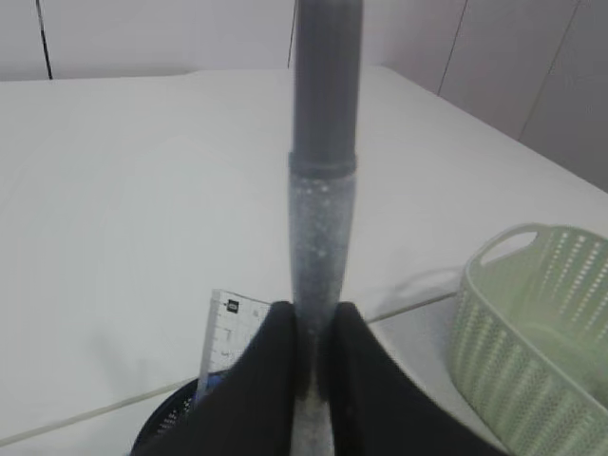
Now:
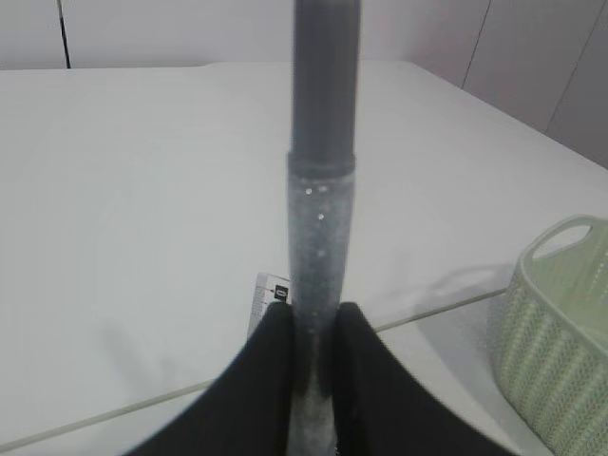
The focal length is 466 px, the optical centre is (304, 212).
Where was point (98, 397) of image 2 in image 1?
[79, 398]
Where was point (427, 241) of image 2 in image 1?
[394, 245]
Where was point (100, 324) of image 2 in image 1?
[81, 330]
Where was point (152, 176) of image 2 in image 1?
[132, 185]
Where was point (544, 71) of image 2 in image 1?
[518, 75]
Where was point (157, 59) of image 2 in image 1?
[138, 67]
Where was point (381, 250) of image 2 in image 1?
[350, 254]
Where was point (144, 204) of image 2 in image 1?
[124, 214]
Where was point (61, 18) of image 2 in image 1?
[42, 30]
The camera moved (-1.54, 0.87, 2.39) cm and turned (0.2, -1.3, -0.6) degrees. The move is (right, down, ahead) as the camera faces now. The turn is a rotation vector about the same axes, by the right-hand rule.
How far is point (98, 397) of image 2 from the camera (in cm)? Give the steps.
In image 1: (79, 398)
Lens distortion: small
With the camera's turn undone = (79, 398) rotated by (-0.2, 1.3, 0.6) degrees = (90, 396)
Disparity in x = 90 - 98 = -8 px, too small to triangulate
Depth by eye: about 27.1 cm
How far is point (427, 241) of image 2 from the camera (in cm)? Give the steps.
In image 1: (394, 245)
Lens distortion: small
With the camera's turn undone = (394, 245) rotated by (-0.2, 1.3, 0.6) degrees = (405, 248)
Disparity in x = 405 - 427 = -22 px
Pixels from centre = 405 - 304 = 101 px
Depth = (focal length * move right - pixels from centre * move ahead) / disparity = (466 * (-1.54) - 101 * 2.39) / (-22) = (-717.64 - 241.39) / (-22) = -959.03 / (-22) = 43.6 cm
